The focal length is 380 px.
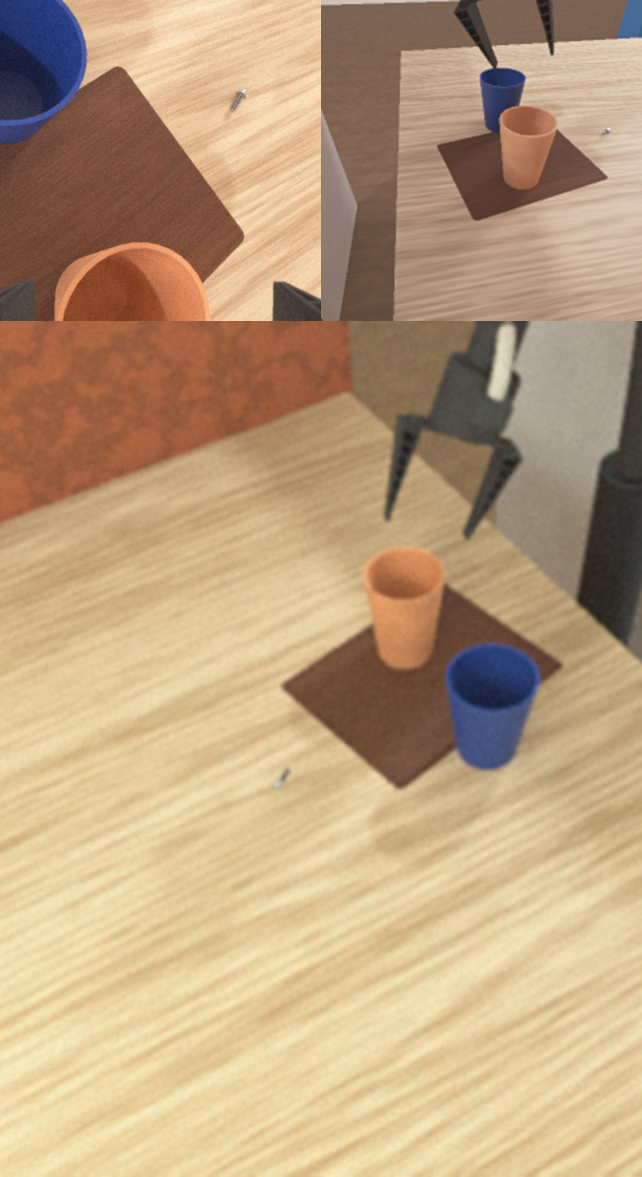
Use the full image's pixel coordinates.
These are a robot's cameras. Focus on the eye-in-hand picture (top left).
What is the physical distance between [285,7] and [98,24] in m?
0.22

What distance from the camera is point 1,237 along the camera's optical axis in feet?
0.95

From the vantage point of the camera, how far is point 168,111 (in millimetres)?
360

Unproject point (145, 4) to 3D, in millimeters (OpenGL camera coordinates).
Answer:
(-14, 150, -370)

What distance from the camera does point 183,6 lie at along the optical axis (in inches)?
15.20

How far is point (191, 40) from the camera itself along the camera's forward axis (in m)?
0.38

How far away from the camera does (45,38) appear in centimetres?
25.7

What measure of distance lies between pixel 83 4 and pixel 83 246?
0.21 meters

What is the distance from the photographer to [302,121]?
0.42m

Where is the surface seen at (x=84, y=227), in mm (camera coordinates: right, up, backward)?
(-62, -54, -313)

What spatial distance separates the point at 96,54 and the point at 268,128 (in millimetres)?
189

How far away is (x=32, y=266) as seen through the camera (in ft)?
0.96

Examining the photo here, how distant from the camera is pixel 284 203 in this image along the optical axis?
1.281 feet
